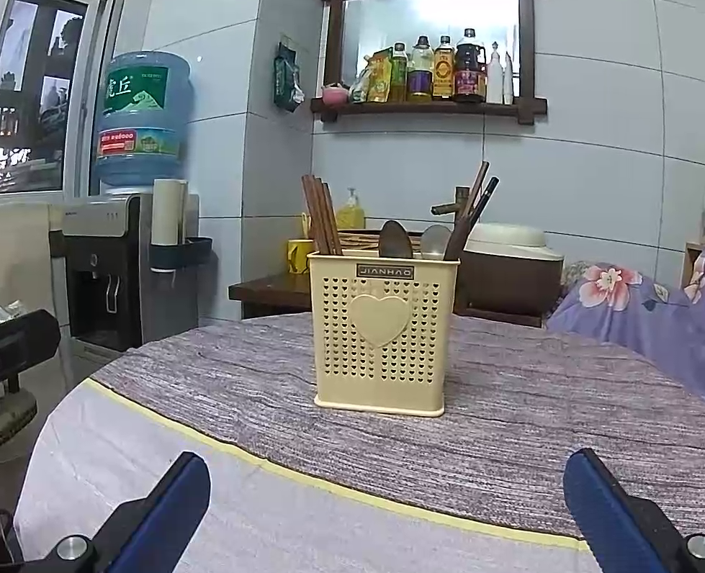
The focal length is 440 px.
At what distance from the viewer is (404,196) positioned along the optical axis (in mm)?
1430

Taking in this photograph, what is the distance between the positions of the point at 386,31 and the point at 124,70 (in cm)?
86.8

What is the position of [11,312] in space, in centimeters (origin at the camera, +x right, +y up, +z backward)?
(-61.3, -2.7, -61.8)

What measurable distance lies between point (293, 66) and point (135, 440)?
4.024 ft

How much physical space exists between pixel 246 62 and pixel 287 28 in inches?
9.67

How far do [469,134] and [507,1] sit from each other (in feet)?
1.676

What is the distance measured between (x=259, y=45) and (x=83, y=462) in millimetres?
1196

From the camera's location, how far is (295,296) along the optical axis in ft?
3.608

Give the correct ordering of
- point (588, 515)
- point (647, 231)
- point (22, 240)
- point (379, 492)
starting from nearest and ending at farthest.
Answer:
1. point (588, 515)
2. point (379, 492)
3. point (22, 240)
4. point (647, 231)

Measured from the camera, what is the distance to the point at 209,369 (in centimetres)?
53.1

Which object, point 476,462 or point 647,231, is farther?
point 647,231

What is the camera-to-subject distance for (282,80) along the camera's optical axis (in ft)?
4.016

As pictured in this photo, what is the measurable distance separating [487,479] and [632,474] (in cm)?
13.0

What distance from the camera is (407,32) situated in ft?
4.381

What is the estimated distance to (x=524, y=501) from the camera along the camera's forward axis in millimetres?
274

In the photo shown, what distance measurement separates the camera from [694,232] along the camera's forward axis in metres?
1.084

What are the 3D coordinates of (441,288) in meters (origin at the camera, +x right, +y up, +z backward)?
(0.080, -0.001, -0.396)

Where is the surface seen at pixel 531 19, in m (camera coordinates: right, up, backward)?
(0.549, 0.880, -1.160)

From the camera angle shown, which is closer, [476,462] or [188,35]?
[476,462]

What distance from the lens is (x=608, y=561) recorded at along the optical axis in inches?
2.82

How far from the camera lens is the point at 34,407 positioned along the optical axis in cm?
66.0

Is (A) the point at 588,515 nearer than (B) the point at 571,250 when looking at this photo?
Yes

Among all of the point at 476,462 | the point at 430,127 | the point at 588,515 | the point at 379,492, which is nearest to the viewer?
the point at 588,515
